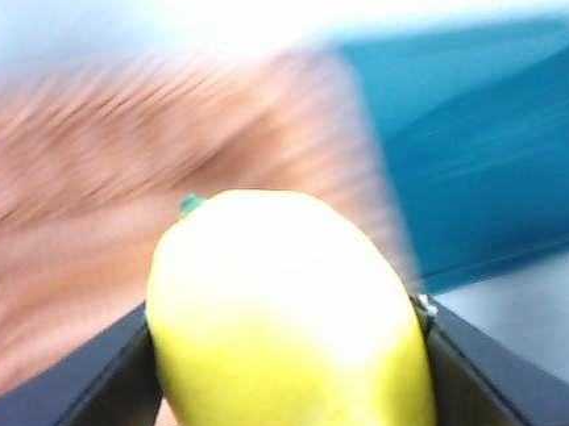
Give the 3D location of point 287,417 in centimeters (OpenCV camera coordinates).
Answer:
(0.1, 3.1, 9.2)

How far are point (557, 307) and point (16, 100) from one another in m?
0.31

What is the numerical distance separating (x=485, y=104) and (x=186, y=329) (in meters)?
0.31

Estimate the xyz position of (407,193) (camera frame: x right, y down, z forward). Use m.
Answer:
(0.070, -0.011, 0.339)

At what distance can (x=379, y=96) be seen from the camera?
0.35 meters

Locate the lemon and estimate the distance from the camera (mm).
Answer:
(290, 346), 93 mm

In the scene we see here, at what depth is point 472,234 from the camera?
0.34 m

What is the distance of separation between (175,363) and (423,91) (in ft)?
0.95

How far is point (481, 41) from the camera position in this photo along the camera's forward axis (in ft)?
1.23

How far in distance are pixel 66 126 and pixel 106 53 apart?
68 millimetres

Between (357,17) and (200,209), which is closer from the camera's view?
(200,209)

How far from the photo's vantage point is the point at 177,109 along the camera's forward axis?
0.915 ft

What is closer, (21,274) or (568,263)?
(21,274)

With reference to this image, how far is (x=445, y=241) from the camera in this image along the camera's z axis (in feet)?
1.11

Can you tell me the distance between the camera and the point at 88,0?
314mm

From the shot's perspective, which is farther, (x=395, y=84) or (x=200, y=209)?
(x=395, y=84)

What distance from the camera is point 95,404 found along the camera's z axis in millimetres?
83

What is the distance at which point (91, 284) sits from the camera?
28.3cm
